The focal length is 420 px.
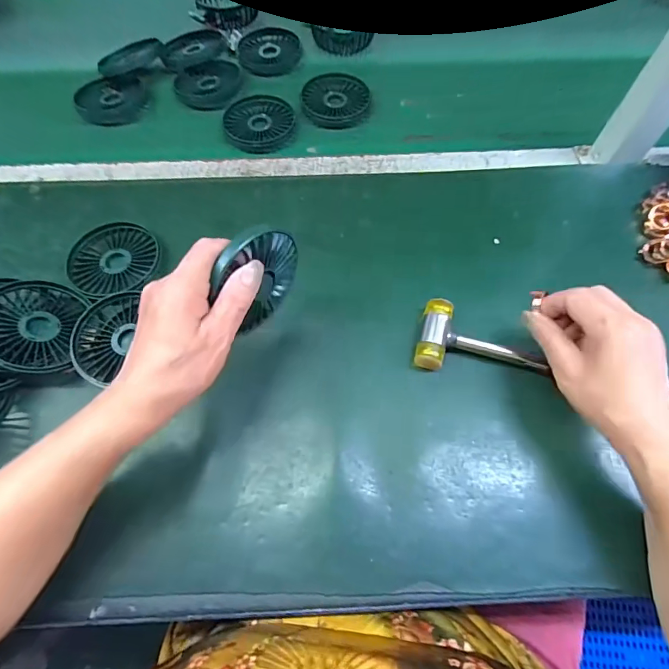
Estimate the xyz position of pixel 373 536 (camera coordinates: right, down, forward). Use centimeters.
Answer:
(2.9, 14.9, 30.9)

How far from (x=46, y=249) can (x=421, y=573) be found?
1.482 feet

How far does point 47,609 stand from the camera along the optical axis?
0.28 metres

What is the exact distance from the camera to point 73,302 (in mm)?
380

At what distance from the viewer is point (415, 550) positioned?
12.02 inches

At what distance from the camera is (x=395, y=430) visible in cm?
34.4

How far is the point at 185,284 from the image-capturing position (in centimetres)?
25.5

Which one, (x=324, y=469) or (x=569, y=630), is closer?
(x=324, y=469)

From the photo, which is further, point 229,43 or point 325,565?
point 229,43

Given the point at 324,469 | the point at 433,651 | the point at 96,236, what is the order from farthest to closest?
the point at 96,236 → the point at 324,469 → the point at 433,651

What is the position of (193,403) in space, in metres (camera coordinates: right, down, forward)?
(-0.118, 0.058, 0.348)

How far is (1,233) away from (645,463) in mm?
593

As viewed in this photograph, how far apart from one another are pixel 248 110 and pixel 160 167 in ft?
0.43

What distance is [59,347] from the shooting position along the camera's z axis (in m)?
0.35

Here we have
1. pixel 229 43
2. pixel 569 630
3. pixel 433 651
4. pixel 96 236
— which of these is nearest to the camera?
pixel 433 651

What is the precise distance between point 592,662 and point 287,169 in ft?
2.21

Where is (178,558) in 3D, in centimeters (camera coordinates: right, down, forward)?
(-11.5, 16.5, 30.8)

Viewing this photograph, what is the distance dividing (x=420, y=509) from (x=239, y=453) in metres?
0.15

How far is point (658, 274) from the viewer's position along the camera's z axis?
401 millimetres

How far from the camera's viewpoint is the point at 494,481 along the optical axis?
1.072 feet

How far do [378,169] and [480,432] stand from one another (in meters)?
0.30

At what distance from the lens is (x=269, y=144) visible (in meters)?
0.49

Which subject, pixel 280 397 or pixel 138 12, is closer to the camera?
pixel 280 397
